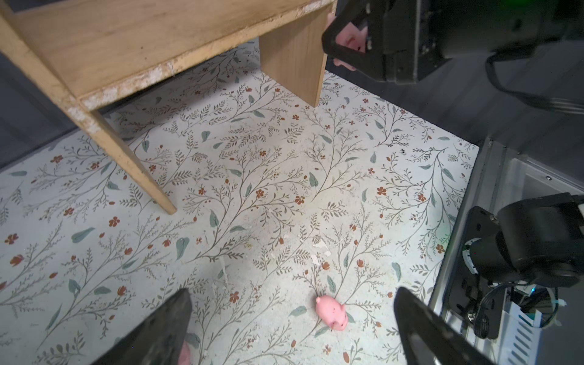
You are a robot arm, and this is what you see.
[INFO] planar gripper move to the pig near (331,312) (millimeters): right: 55, then down: 180
[INFO] TCP to the pig near (331,312) along tool axis (millimeters): 110
